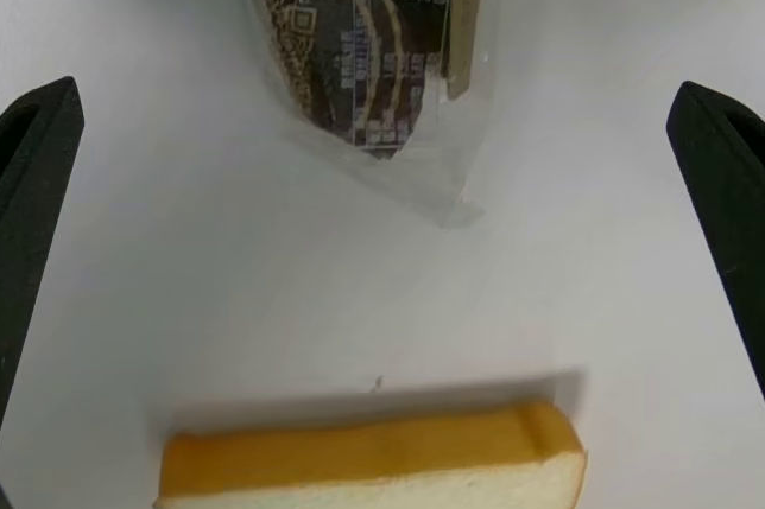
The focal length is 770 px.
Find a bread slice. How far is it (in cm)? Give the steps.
Location: (444, 482)
Edge pixels: (162, 475), (582, 475)
Apparent size = 582 - 162 = 420 px
Actual size ~ 11.0 cm
Depth = focal length * actual size / apparent size = 770 * 11.0 / 420 = 20.2 cm
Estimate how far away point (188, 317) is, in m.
0.19
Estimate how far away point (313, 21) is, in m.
0.13
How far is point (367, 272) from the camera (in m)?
0.19
